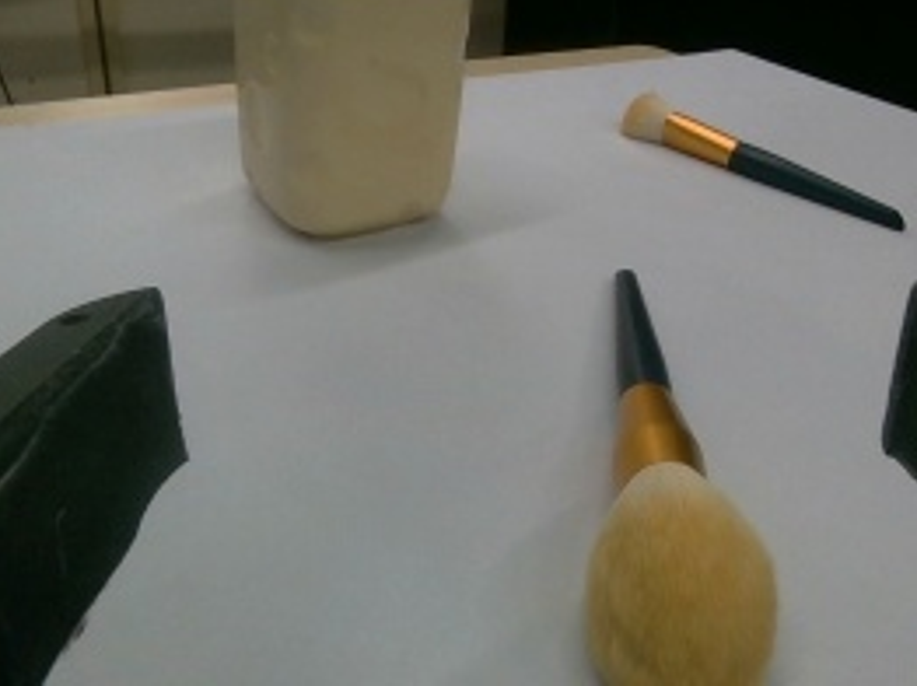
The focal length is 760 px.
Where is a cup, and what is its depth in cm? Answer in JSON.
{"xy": [348, 8], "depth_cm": 27.7}
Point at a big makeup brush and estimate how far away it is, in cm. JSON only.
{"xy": [680, 596], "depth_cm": 15.1}
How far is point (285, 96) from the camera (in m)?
0.295
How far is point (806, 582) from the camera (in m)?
0.199
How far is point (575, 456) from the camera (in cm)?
23.1
